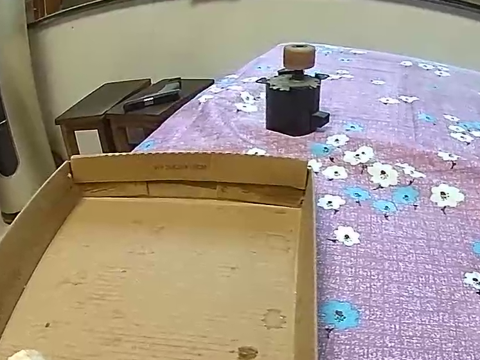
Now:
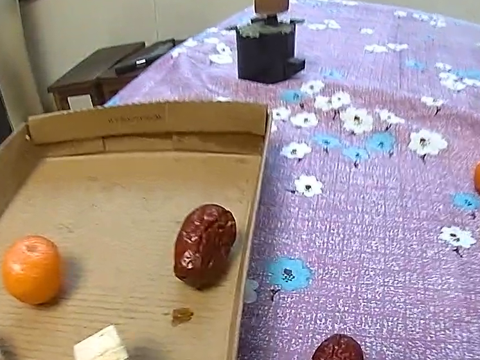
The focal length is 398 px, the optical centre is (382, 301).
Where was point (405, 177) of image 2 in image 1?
[430, 228]
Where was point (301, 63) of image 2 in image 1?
[326, 116]
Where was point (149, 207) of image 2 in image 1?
[203, 251]
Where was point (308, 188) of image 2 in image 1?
[346, 238]
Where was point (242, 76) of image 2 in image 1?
[270, 126]
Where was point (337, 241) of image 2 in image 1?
[378, 286]
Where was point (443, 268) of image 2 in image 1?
[469, 308]
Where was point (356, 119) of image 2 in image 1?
[382, 173]
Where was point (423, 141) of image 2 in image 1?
[443, 194]
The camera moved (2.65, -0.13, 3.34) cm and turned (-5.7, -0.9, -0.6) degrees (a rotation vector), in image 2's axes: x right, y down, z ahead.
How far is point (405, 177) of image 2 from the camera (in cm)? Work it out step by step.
Match in image 1: (430, 228)
Lens distortion: small
Without the rotation = (430, 228) rotated by (5.7, 0.9, 0.6) degrees = (439, 187)
Shift in x = 439 - 405 = 34 px
Pixels from centre = 439 - 382 = 57 px
Depth = (focal length * move right - pixels from centre * move ahead) / shift = (398 * 2.65 - 57 * 3.34) / 34 = (1054.7 - 190.38) / 34 = 864.32 / 34 = 25.4 cm
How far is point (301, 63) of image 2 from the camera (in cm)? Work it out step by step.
Match in image 1: (326, 116)
Lens distortion: too large to triangulate
Estimated depth ≈ 32.1 cm
